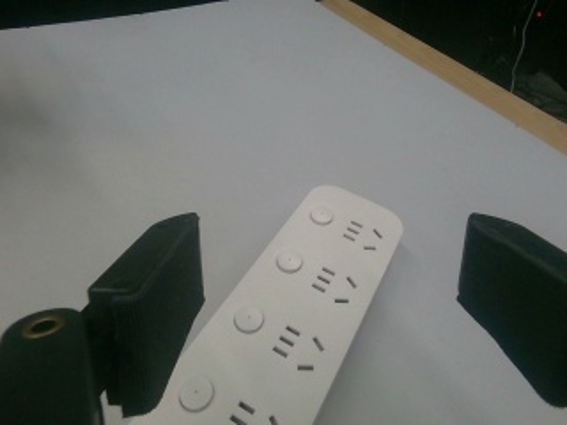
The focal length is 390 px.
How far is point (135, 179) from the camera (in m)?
0.30
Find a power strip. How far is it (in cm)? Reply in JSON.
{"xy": [286, 310], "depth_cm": 20.4}
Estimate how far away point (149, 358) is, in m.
0.07
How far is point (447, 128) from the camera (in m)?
0.40
